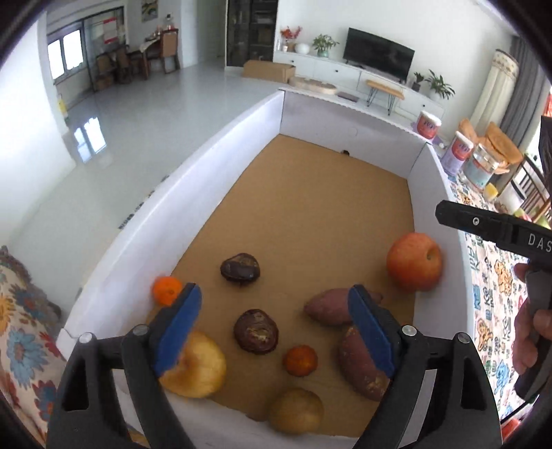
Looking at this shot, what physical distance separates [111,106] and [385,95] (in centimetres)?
363.8

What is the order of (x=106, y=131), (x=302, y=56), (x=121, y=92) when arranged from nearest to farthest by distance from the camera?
(x=106, y=131), (x=302, y=56), (x=121, y=92)

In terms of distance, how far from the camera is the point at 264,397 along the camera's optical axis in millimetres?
158

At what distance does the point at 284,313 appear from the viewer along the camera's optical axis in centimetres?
21.3

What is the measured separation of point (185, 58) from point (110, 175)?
10.990ft

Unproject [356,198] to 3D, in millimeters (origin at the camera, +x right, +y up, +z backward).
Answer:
(134, 50, -326)

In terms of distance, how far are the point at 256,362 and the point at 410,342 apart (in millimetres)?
164

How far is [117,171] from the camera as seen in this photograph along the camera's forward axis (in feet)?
3.79

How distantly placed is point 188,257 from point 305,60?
3000 mm

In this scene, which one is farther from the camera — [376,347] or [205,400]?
[205,400]

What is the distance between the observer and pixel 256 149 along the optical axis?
0.35 meters

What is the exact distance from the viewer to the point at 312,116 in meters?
0.37

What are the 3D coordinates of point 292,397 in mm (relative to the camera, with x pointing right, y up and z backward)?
(16, -141, -137)

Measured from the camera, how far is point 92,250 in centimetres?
81.2

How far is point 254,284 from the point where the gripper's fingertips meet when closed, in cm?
10.5

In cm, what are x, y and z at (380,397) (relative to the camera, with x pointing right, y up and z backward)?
(10.5, -16.5, -14.0)

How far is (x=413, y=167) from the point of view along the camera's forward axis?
1.148 feet

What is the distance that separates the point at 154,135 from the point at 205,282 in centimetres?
169.5

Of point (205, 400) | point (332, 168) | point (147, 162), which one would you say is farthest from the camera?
point (147, 162)

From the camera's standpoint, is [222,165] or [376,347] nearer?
[376,347]

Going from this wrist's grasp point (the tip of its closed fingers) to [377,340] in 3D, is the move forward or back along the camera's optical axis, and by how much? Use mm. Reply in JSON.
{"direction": "back", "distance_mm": 61}

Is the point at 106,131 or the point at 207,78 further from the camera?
the point at 207,78

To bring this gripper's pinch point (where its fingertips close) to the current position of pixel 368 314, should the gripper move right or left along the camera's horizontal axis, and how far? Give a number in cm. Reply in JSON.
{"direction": "right", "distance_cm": 4.2}

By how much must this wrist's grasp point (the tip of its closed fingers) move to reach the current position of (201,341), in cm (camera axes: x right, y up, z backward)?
(-5.8, -5.6, -1.8)

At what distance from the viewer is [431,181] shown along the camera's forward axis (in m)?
0.27

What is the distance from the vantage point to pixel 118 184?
42.86 inches

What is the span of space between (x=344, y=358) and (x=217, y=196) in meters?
0.25
